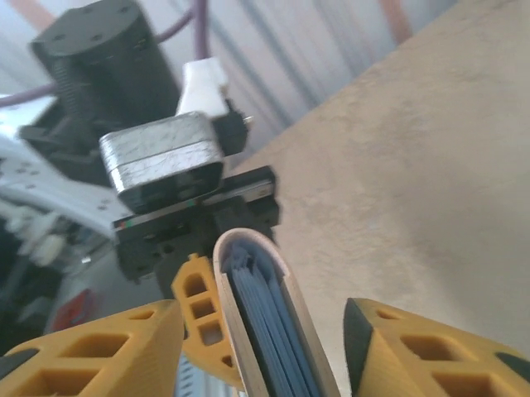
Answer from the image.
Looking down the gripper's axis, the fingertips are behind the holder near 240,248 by 19 mm.
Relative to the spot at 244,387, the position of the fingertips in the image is higher.
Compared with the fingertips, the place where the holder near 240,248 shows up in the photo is higher.
